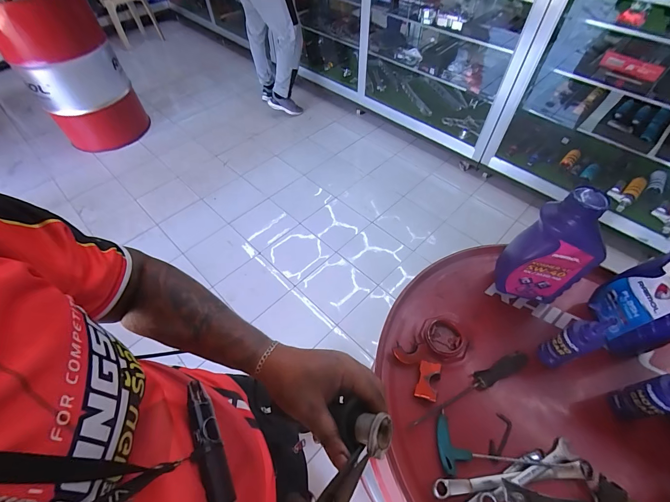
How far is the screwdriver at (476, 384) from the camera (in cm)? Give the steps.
Edges: (409, 424), (527, 361)
Actual size across the line of sight ≈ 21.1 cm
Size in pixels = √((527 - 409)² + (424 - 361)²) = 134 px
Focal length ≈ 310 px
Depth = focal length × actual size / size in pixels = 310 × 21.1 / 134 = 48.8 cm
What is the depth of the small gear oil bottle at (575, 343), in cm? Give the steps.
Edges: (537, 355), (614, 323)
Actual size across the line of sight ≈ 12.6 cm
Size in pixels = √((614 - 537)² + (355 - 323)²) = 83 px
Depth = focal length × actual size / size in pixels = 310 × 12.6 / 83 = 47.1 cm
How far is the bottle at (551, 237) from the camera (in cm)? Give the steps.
Edges: (503, 294), (604, 193)
Actual size across the line of sight ≈ 23.1 cm
Size in pixels = √((604 - 503)² + (294 - 193)²) = 143 px
Depth = focal length × actual size / size in pixels = 310 × 23.1 / 143 = 50.1 cm
